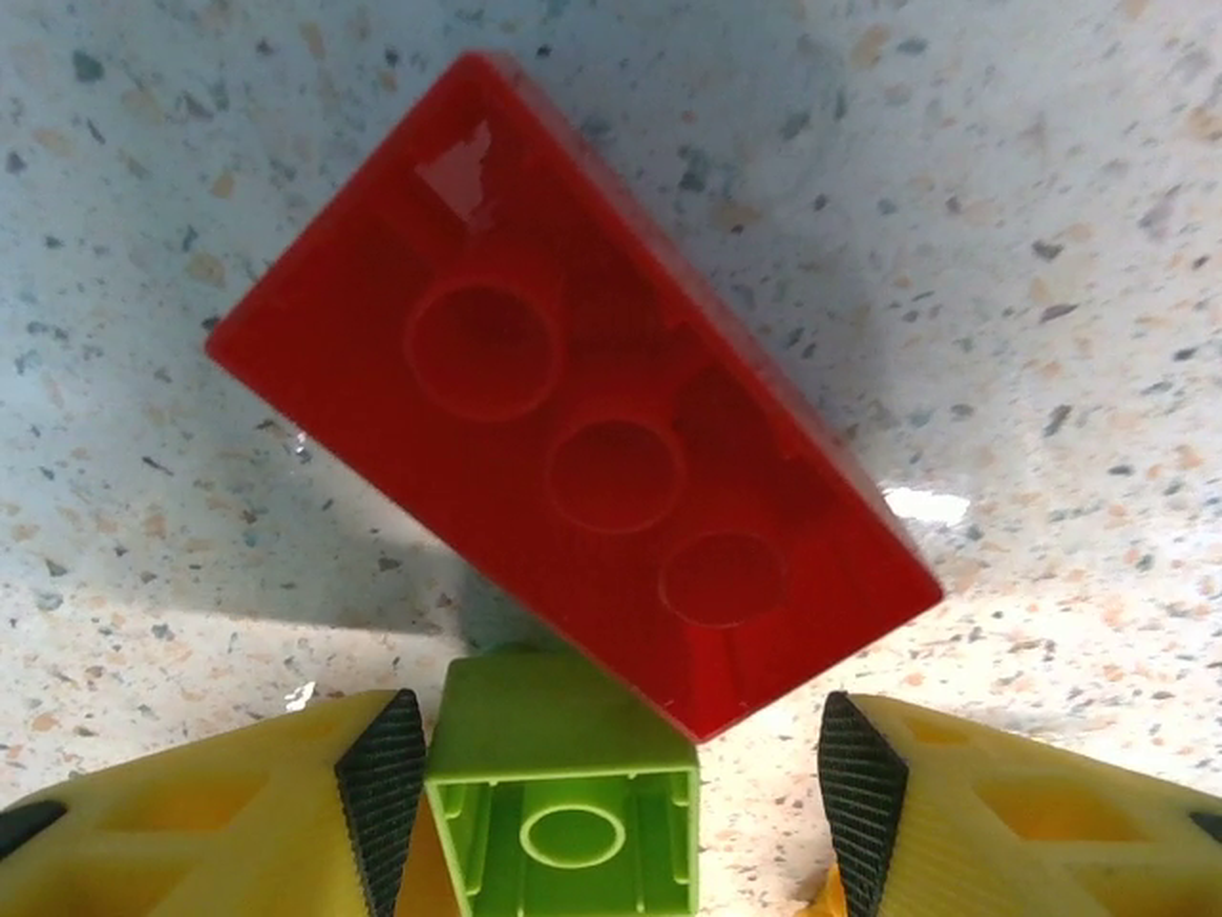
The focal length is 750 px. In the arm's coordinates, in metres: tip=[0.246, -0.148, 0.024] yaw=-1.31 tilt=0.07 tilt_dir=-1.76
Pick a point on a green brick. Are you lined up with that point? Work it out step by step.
Green brick: pixel (562, 784)
Where the gripper would land: (620, 730)
Gap right in the image ≈ -0.007 m
Gap up in the image ≈ -0.002 m
Image right, in the arm's axes = (cos(yaw), sin(yaw)) = (cos(-1.31), sin(-1.31)) = (0.258, -0.966)
Image up, in the arm's axes = (-sin(yaw), cos(yaw)) = (0.966, 0.258)
Move = gap right × image right + gap up × image up = -0.007 × (0.258, -0.966) + (-0.002) × (0.966, 0.258) = (-0.004, 0.006) m
Goal = tip + move = (0.246, -0.148) + (-0.004, 0.006) = (0.242, -0.142) m
Distance to move = √((-0.004)² + 0.006²) = 0.007 m
Lined up (within 0.02 m)? 0.007 < 0.02, so yes
